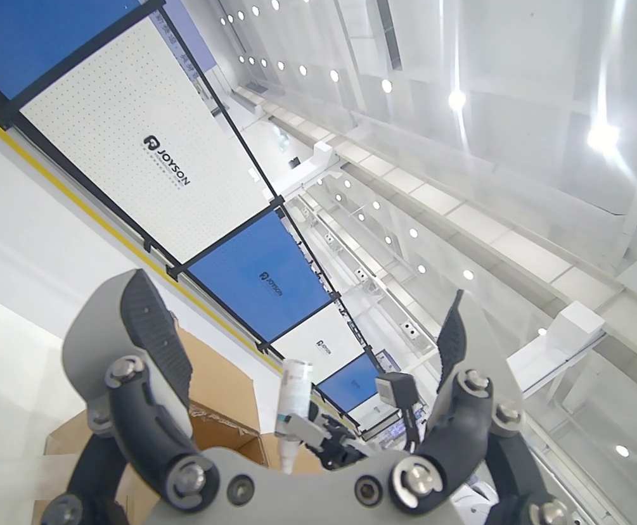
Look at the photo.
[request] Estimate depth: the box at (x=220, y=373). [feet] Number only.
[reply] 1.8
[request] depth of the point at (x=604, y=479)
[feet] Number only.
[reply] 18.4
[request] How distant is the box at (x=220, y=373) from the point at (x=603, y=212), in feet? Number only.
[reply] 19.9
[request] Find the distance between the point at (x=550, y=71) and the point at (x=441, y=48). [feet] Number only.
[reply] 5.8
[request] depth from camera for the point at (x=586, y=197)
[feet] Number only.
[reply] 15.3
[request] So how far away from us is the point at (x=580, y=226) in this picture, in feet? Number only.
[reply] 16.1
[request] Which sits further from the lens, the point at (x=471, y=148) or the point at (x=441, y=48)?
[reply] point at (x=471, y=148)
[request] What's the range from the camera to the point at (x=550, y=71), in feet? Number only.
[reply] 13.6
